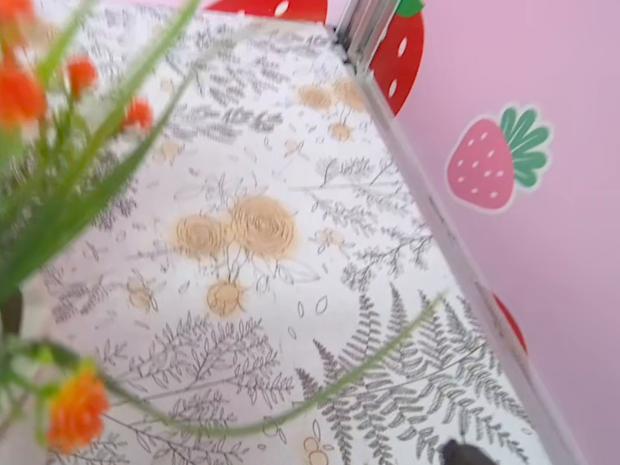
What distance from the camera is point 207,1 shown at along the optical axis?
433mm

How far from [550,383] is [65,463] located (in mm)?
297

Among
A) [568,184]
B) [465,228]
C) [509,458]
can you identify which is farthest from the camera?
[465,228]

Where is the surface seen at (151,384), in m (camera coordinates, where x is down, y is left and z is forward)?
(0.065, 0.074, 0.223)

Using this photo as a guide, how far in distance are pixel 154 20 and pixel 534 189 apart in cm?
31.2

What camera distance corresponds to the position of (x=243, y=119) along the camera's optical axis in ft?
1.168

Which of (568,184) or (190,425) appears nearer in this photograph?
(190,425)

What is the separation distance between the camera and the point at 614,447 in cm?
32.0

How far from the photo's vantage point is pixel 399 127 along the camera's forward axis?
498 millimetres

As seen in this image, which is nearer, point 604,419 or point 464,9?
point 604,419

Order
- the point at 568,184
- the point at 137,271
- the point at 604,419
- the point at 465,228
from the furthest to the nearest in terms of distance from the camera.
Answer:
the point at 465,228
the point at 568,184
the point at 604,419
the point at 137,271

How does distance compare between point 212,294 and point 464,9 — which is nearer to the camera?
point 212,294

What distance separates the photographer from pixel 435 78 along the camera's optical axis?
45.9 centimetres

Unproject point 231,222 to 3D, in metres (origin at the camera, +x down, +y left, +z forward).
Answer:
(-0.006, 0.049, 0.296)

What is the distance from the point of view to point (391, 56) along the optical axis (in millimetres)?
511

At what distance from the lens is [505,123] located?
0.400 m

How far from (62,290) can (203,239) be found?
8.3cm

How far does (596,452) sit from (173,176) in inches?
11.28

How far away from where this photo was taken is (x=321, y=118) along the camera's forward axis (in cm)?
39.1

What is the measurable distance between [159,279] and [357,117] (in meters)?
0.220

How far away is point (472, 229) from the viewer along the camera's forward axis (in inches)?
16.50

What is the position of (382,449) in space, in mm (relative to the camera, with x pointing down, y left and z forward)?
(94, -31, 251)

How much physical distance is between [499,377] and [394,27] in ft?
1.079
